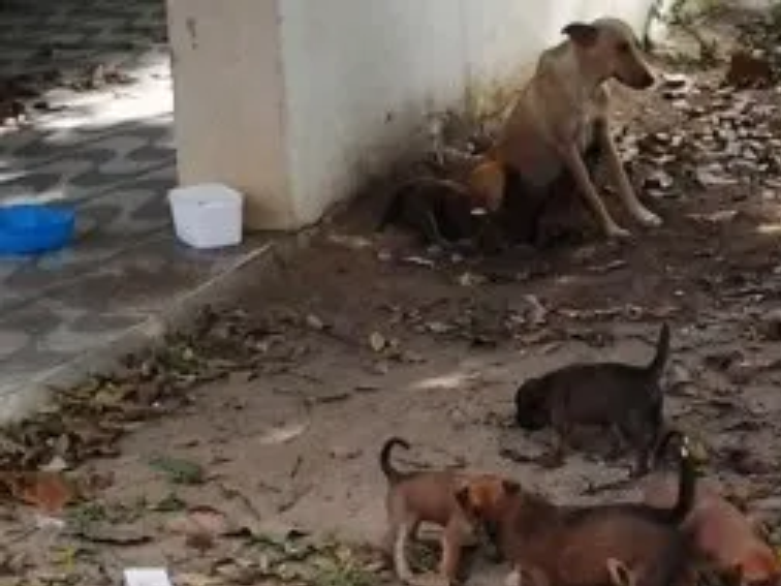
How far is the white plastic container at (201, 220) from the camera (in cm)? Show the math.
Endpoints: (171, 216), (243, 216)
Real size ≈ 25.3 cm
Size in pixels = 243 − 171 = 72 px
Focal length ≈ 2480 px
Distance from the camera = focal length × real size ÷ size in pixels = 2480 × 25.3 ÷ 72 = 871.4 cm
